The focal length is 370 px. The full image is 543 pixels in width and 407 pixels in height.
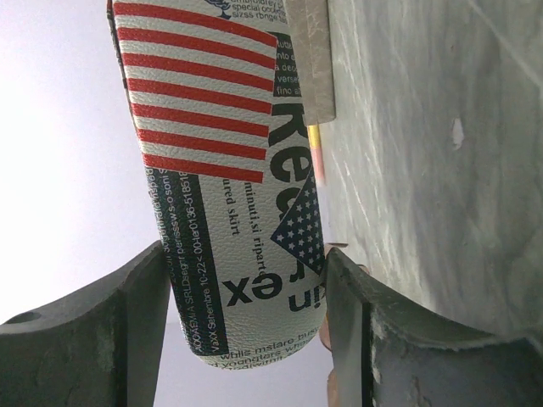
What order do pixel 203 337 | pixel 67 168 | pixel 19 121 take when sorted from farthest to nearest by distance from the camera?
pixel 67 168, pixel 19 121, pixel 203 337

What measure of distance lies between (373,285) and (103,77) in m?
0.573

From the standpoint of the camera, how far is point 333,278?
11.2 centimetres

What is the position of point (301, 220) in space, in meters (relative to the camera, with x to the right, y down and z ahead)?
(0.011, 0.006, 0.130)

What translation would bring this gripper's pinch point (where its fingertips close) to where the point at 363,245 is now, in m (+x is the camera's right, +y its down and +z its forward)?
(0.081, 0.015, 0.141)

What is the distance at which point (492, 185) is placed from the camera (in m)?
0.078

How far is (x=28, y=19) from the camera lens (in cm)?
50.2

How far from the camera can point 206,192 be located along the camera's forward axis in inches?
4.69

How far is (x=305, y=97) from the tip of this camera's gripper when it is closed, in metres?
0.211

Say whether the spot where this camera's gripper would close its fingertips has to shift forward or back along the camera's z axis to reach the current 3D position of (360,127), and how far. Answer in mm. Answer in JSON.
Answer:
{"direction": "forward", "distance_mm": 75}

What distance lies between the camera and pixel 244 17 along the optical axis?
11.1 cm

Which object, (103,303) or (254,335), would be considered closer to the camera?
(103,303)

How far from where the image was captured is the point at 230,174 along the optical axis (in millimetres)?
119

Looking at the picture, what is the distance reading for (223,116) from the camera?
0.115m

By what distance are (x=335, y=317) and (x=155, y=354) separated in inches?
2.14

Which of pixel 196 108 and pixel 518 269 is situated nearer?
pixel 518 269

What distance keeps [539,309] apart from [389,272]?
13.5cm

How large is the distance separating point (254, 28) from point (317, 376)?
2.377ft

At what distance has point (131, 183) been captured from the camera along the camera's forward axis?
2.117 ft

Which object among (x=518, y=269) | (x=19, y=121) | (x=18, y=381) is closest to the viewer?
(x=18, y=381)

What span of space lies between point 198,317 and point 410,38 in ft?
0.377

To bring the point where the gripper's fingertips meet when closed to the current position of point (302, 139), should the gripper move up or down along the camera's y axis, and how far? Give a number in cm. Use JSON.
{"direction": "up", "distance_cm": 4.0}

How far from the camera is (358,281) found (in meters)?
0.100

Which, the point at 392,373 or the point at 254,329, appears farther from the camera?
the point at 254,329

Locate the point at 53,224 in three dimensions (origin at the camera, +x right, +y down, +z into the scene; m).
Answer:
(-0.411, 0.039, 0.679)

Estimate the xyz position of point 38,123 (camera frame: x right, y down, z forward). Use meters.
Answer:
(-0.373, -0.129, 0.577)

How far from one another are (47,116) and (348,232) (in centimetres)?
50.3
